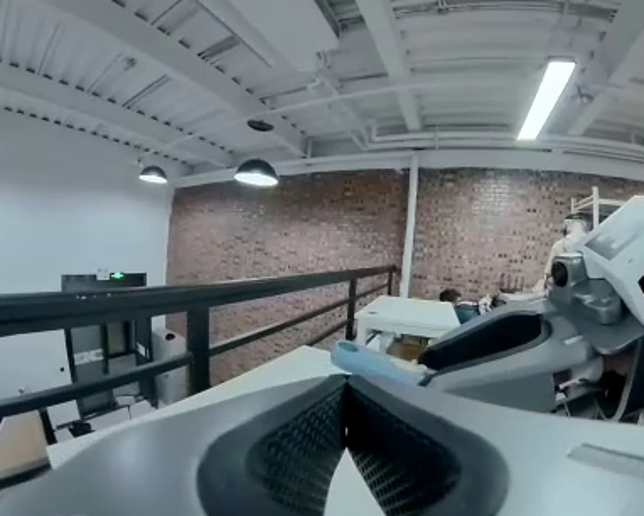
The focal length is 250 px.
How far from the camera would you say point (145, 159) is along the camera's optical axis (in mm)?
5140

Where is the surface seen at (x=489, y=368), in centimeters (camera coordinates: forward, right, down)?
(12.1, 9.4, 6.4)

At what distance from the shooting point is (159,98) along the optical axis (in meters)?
2.980

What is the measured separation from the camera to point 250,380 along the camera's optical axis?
2.252ft

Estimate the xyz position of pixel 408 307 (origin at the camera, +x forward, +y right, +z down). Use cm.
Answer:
(176.6, 62.8, 36.6)

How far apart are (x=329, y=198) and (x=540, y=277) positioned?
10.982 feet

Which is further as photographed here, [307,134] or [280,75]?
[307,134]

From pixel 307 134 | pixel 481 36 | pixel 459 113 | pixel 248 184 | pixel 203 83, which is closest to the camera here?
pixel 481 36

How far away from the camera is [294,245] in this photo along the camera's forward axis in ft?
14.390

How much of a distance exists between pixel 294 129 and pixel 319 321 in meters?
3.143

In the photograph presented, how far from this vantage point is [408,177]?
3.527 metres

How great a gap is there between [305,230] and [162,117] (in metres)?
3.070

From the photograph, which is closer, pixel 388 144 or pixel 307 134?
pixel 388 144

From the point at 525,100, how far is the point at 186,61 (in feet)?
12.362

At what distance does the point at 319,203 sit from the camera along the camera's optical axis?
4.183 m

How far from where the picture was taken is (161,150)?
16.717 ft

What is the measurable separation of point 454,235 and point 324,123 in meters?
2.555

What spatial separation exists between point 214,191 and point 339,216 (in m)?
3.098

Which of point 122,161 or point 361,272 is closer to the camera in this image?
point 361,272

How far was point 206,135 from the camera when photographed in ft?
14.172

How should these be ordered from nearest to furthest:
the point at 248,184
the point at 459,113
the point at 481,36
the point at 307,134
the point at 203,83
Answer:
the point at 481,36
the point at 203,83
the point at 459,113
the point at 307,134
the point at 248,184

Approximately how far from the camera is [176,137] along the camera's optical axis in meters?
4.052

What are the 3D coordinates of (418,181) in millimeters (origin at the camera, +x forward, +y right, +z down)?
(3452, 1402, -1126)
